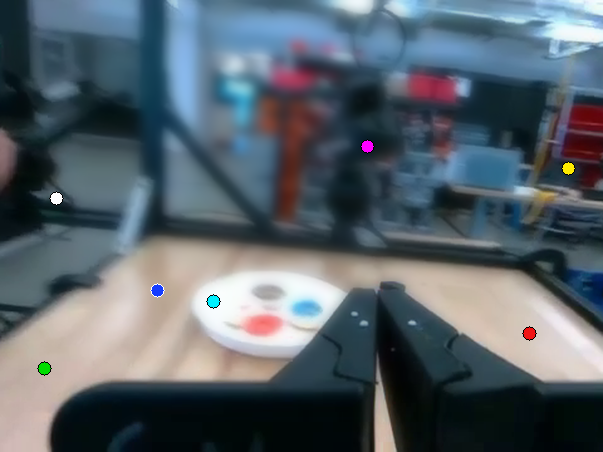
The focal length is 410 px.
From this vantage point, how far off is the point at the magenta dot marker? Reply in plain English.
Looks like 55.3 cm.

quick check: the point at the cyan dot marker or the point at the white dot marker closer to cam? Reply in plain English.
The closer one is the point at the cyan dot marker.

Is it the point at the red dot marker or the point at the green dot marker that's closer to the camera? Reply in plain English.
I'd say the point at the green dot marker.

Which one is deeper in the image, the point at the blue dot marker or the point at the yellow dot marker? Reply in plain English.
Farther: the point at the yellow dot marker

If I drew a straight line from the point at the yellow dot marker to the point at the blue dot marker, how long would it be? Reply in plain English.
Straight line: 276.6 cm.

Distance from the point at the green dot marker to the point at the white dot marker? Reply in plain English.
Looks like 58.6 cm.

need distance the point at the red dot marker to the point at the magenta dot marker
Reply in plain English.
Approximately 33.0 cm.

